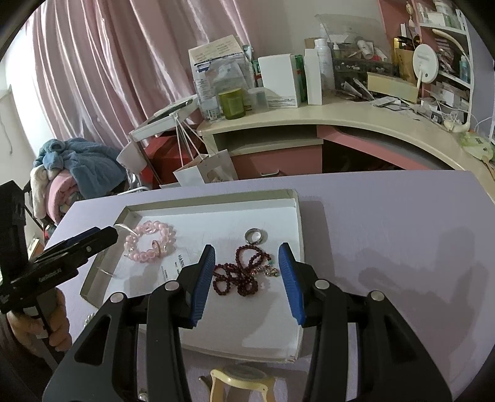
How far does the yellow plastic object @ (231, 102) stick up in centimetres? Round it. 9 cm
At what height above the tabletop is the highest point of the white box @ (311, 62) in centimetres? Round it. 18 cm
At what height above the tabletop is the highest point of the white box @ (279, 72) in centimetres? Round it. 16 cm
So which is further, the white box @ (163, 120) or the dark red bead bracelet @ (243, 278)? the white box
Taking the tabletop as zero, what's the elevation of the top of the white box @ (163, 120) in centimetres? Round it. 10 cm
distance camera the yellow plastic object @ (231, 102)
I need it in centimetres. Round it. 54 cm
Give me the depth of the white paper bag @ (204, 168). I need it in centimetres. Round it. 58 cm
